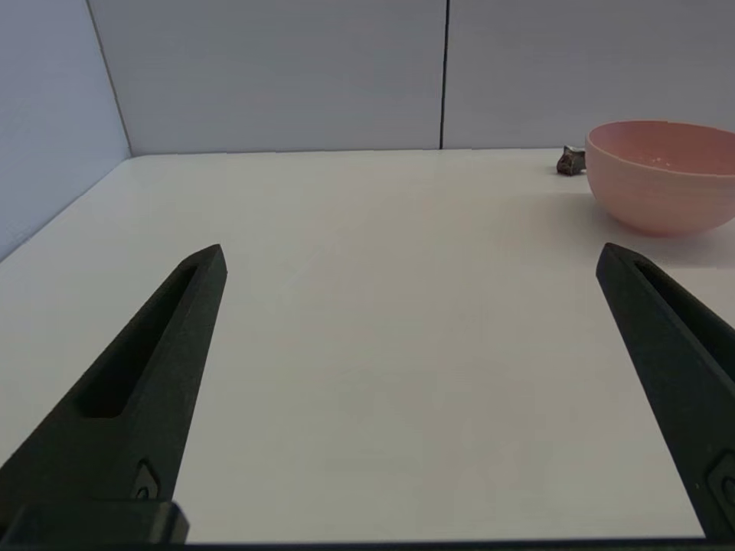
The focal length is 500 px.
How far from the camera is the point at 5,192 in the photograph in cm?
43.1

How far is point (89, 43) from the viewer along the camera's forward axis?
0.551m

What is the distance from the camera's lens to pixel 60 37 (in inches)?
19.71

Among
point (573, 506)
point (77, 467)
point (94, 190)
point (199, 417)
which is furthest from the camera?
point (94, 190)

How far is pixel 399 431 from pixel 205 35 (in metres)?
0.511

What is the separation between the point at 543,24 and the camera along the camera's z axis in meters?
0.556

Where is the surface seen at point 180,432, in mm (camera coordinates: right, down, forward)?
(-34, 29, 90)

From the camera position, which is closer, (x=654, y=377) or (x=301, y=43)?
(x=654, y=377)

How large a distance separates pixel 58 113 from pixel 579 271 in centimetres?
51.4

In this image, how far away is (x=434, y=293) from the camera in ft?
1.193

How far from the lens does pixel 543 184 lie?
1.755 ft

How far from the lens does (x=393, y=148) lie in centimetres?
63.5

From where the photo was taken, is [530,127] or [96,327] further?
[530,127]

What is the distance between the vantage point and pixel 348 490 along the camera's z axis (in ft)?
0.753

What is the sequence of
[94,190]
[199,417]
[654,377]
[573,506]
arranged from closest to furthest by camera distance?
[654,377] < [573,506] < [199,417] < [94,190]

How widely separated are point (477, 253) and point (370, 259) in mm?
89

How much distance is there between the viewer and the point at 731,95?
594mm

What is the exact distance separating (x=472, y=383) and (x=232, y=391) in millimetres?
140

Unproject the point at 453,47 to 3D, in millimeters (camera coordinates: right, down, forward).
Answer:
(100, -264, 570)

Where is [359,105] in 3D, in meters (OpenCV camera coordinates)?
(-0.009, -0.208, 0.606)

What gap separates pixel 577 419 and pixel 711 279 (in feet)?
0.655

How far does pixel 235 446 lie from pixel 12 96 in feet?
1.281

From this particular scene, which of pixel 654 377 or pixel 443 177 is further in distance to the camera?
pixel 443 177
